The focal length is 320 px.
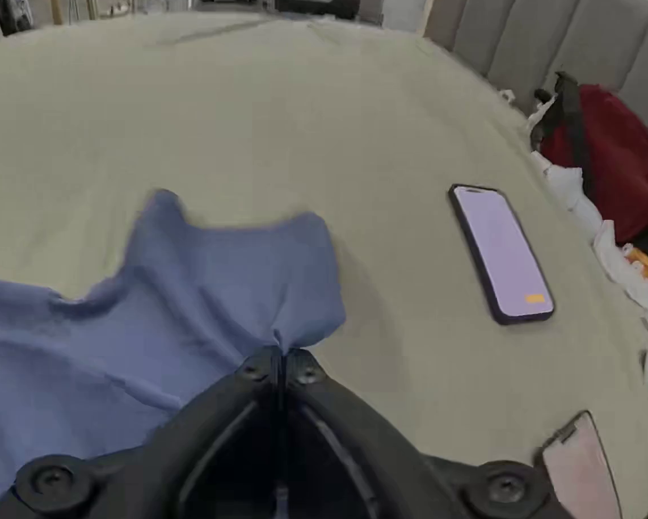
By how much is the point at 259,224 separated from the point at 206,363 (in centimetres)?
12.1

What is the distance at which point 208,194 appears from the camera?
25.6cm

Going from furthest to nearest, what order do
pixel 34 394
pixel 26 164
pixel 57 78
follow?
1. pixel 57 78
2. pixel 26 164
3. pixel 34 394

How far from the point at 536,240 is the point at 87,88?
1.991 ft

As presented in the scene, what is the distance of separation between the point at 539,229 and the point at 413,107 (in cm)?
25.4

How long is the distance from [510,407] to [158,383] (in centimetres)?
23.4

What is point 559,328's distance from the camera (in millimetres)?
249

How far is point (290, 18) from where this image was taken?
664 millimetres

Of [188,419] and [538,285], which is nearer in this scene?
[188,419]

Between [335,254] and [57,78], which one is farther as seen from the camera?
[57,78]

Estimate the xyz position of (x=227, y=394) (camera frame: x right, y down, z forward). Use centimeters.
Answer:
(-2.4, 3.6, 7.9)

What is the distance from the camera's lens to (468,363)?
217 mm

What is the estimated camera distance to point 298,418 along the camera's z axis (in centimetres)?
7.9

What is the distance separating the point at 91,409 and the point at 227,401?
123 mm

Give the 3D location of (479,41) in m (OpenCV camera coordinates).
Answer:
(0.395, -0.501, 0.601)

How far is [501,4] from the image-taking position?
50.2 cm

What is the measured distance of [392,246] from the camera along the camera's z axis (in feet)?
0.875

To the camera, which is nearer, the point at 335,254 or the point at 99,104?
the point at 335,254

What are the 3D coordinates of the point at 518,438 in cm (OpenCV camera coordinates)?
(14.2, 13.3, 18.7)

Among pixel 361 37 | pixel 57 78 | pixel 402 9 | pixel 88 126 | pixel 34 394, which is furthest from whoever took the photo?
pixel 402 9

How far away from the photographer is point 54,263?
0.183 metres

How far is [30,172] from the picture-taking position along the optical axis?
8.66 inches

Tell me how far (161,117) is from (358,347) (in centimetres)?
31.5
